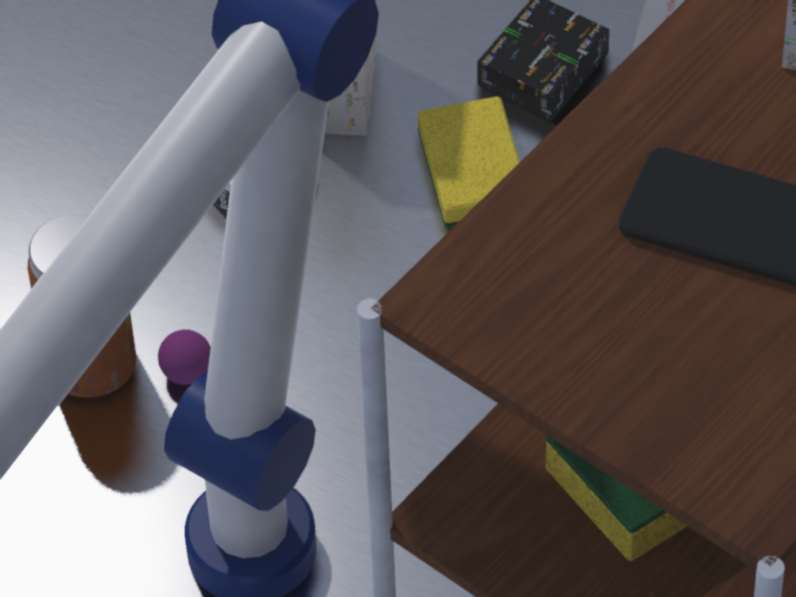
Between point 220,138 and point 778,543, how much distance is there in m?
0.448

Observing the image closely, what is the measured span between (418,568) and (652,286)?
20.59 inches

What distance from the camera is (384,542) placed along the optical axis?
2317mm

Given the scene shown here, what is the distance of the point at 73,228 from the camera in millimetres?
2600

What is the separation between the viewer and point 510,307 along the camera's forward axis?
2120mm

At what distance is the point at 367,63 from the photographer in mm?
2811

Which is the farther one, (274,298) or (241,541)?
(241,541)

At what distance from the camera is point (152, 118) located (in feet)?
9.379

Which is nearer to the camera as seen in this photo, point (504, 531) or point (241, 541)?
point (504, 531)

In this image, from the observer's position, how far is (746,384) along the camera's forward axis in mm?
2081

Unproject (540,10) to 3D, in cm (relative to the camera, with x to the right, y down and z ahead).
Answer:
(11.9, -24.0, 287.8)

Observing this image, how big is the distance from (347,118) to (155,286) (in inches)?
8.53

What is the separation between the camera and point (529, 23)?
9.416 ft

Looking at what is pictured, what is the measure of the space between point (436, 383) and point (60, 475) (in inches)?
11.78

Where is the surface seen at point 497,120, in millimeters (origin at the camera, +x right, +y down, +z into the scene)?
(81, -144, 2814)

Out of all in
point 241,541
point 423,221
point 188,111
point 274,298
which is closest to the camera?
point 188,111

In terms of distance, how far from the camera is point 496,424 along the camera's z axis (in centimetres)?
235.8
